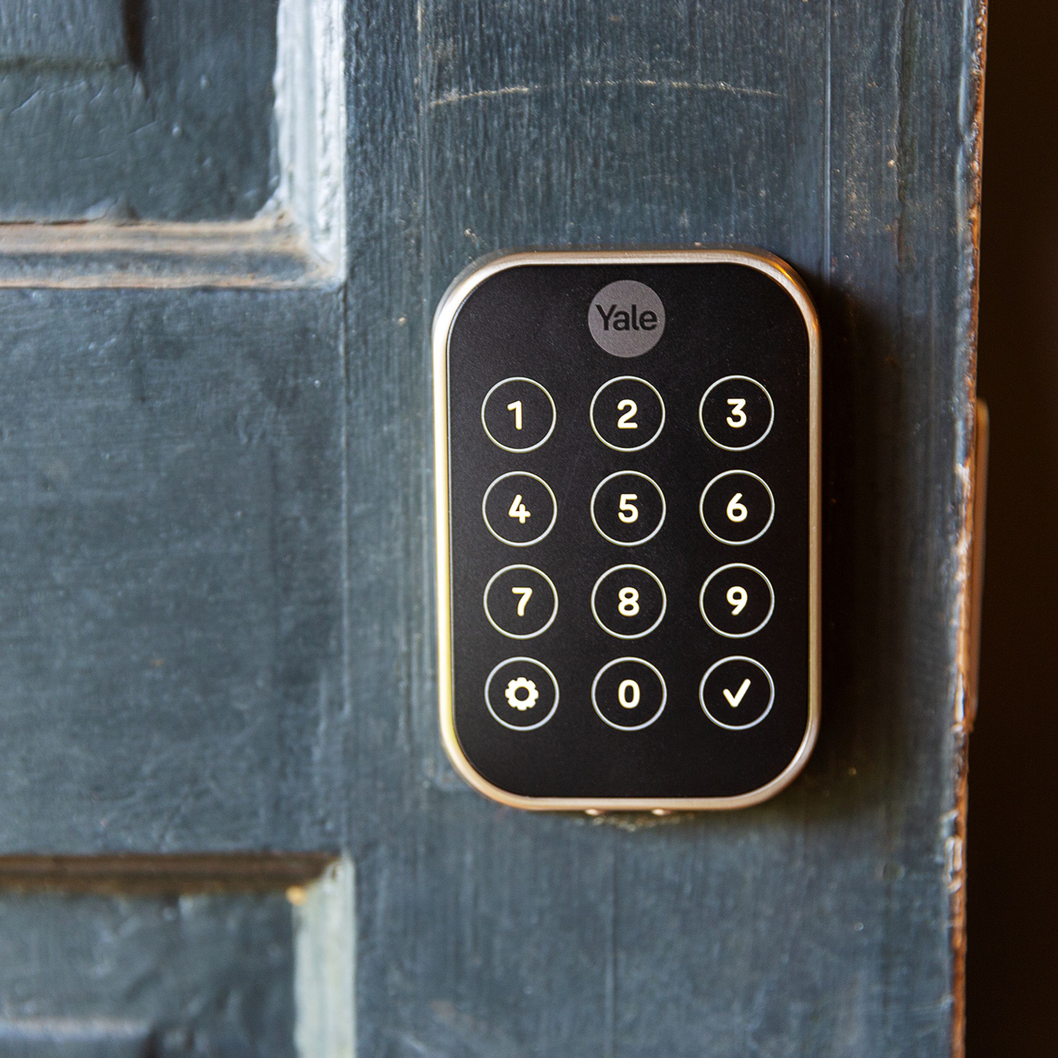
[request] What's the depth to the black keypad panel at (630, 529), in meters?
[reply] 0.169 meters
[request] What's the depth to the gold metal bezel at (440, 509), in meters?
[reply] 0.171 meters
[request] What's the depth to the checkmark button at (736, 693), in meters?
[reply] 0.169 meters
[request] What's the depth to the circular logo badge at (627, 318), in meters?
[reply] 0.169 meters
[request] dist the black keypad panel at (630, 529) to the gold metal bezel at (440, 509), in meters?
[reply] 0.031 meters
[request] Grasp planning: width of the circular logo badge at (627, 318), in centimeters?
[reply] 1.3 centimeters
